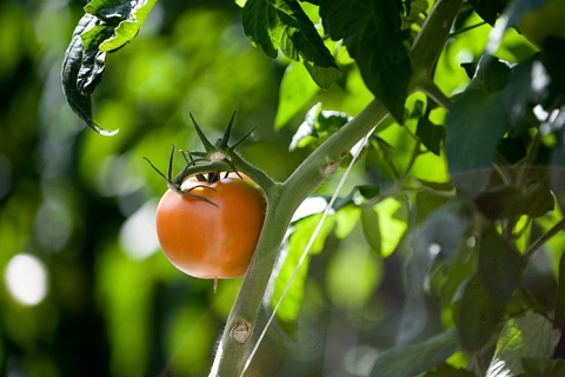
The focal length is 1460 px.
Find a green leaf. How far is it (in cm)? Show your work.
Position in the image: (75, 71)
Opposite edges: (80, 19), (88, 126)
Size in the image = √((88 - 80)² + (126 - 19)²) = 107 px
True size ≈ 6.0 cm
Distance = focal length × true size / size in the image = 1460 × 6.0 / 107 = 81.9 cm
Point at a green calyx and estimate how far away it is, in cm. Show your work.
Position in the image: (203, 161)
Opposite edges: (167, 185), (253, 129)
Size in the image = √((253 - 167)² + (185 - 129)²) = 103 px
True size ≈ 6.0 cm
Distance = focal length × true size / size in the image = 1460 × 6.0 / 103 = 85.0 cm
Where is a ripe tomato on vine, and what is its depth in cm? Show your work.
Position in the image: (210, 212)
Opposite edges: (191, 114), (214, 286)
Size in the image = √((214 - 191)² + (286 - 114)²) = 174 px
True size ≈ 10.4 cm
Distance = focal length × true size / size in the image = 1460 × 10.4 / 174 = 87.3 cm
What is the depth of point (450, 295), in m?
0.856
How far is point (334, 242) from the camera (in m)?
0.993
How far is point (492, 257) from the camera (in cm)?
81.9
